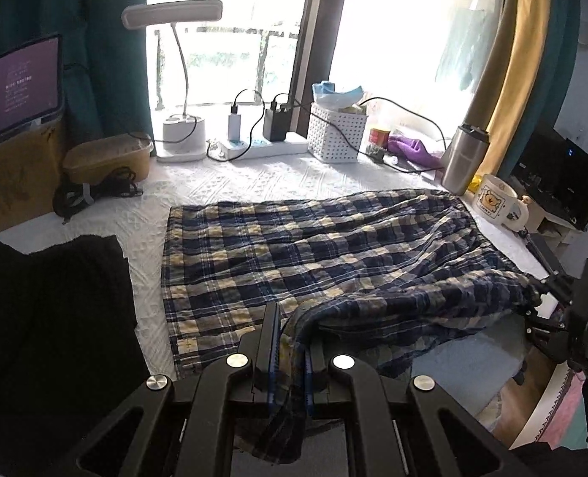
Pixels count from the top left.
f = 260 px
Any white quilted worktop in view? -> yes
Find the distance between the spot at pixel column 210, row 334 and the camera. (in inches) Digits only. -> 8.1
